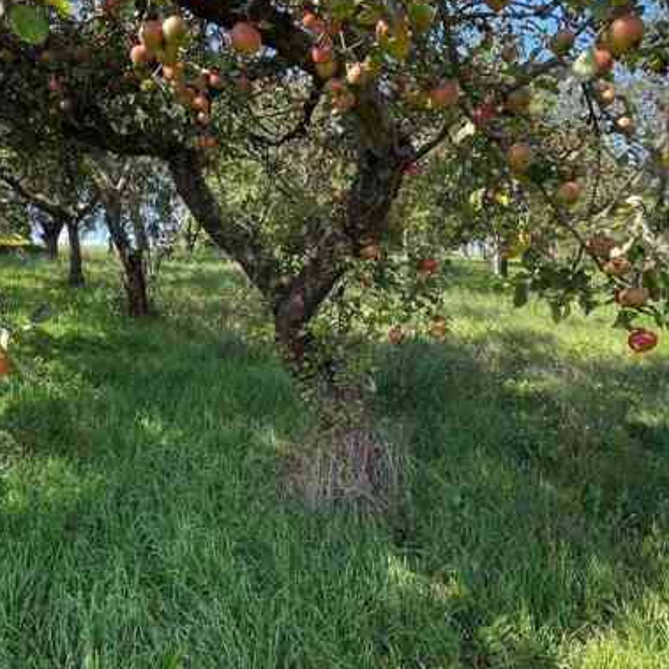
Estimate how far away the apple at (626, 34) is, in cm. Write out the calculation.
Edges: (623, 14), (623, 54)
Real span: about 8.8 cm
Span in pixels = 54 - 14 = 40 px
Focal length: about 570 px
Depth = focal length * real span / span in pixels = 570 * 8.8 / 40 = 125.4 cm
